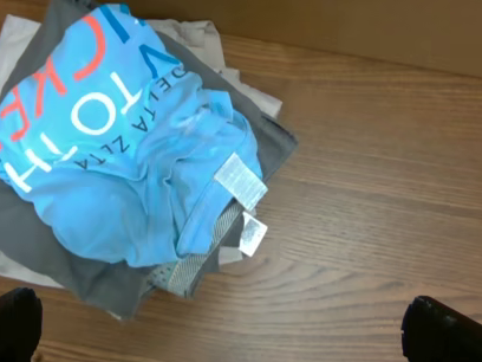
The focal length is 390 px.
- tool tip to the white garment located at (195, 34): 40.4 cm
- fingers to the blue fabric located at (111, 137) forward along the gripper's pointing direction: 24.1 cm
- the blue fabric L/R of the jaws: Left
